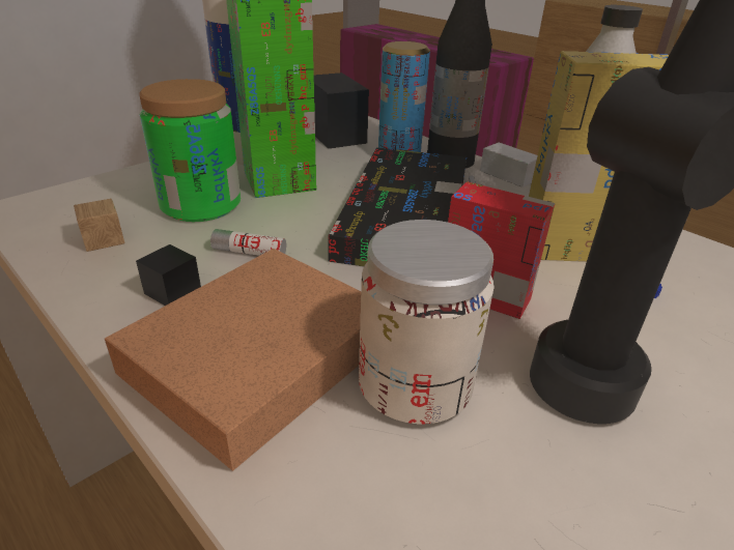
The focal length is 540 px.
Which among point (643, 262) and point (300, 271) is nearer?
point (643, 262)

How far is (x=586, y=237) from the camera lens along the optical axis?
18.85 inches

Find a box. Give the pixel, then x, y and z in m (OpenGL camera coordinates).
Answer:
(340,111), at (-0.033, 0.206, -0.684)

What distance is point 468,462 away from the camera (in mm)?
309

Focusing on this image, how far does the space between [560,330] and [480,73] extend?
0.359 meters

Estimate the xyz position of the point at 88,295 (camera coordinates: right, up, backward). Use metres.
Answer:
(-0.221, -0.017, -0.428)

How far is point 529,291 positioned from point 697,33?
214mm

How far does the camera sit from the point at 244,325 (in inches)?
13.92

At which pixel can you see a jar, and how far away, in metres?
(423, 319), 0.279 metres

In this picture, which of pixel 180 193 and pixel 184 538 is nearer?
pixel 180 193

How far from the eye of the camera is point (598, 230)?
0.298 m

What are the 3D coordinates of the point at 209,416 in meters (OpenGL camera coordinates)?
(-0.084, -0.076, -0.289)

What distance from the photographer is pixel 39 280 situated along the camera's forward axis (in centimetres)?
44.4

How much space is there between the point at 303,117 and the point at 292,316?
0.265 metres

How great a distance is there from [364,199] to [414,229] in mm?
216

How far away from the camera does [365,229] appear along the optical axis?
1.555ft

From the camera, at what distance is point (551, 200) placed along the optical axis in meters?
0.459

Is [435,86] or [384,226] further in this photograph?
[435,86]

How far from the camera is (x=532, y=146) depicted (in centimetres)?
265.2

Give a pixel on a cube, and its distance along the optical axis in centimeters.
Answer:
[99,224], 47.4 centimeters
